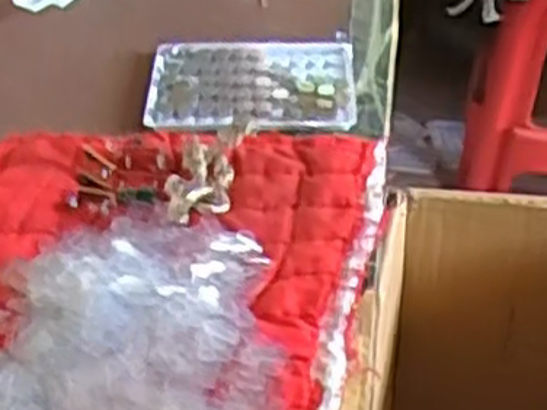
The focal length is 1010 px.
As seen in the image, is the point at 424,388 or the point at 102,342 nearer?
the point at 102,342

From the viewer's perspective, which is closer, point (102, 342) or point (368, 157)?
point (102, 342)

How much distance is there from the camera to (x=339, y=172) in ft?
1.90

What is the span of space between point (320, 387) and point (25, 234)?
0.612 feet

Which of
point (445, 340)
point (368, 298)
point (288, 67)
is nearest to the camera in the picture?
point (368, 298)

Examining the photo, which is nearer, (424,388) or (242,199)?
(242,199)

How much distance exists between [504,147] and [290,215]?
3.602 feet

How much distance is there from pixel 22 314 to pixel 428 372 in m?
0.61

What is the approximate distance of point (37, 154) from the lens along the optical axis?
59.1 centimetres

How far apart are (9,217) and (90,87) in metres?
0.14

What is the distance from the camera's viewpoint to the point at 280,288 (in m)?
0.51

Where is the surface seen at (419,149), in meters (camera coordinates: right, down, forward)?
(0.260, -0.099, 1.803)

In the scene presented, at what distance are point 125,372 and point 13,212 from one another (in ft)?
0.45

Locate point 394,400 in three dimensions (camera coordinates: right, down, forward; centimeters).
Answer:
(12.6, 20.2, 104.1)

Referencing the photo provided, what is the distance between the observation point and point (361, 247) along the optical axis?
0.53 metres

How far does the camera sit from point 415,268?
37.32 inches

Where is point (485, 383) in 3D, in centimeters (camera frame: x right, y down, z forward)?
(21.5, 18.1, 102.3)

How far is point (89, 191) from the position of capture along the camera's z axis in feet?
1.83

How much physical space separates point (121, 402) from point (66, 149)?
19.4 cm

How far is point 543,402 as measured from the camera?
1028 mm

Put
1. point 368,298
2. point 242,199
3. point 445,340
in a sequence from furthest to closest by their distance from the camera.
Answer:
point 445,340, point 242,199, point 368,298

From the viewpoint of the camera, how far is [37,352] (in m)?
0.47

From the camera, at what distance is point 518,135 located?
1.57 meters
